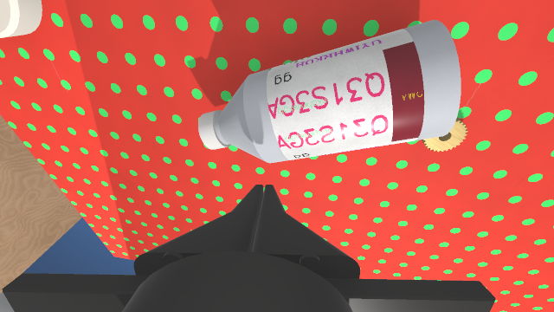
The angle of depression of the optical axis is 53°.
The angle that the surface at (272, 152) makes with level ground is 20°.
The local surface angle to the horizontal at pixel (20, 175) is 90°.
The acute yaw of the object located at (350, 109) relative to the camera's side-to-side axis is 18°.
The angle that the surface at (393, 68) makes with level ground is 42°.
